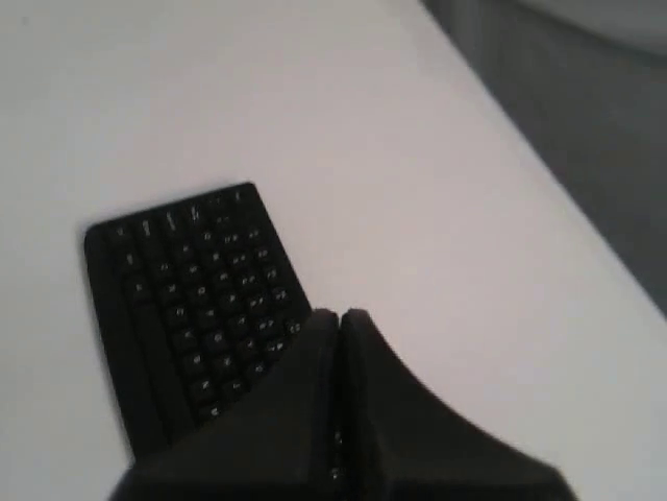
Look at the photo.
**Question:** The distance from the gripper fingertips to the keyboard at pixel (x=197, y=303) is what in cm? Number only.
**Answer:** 28.8

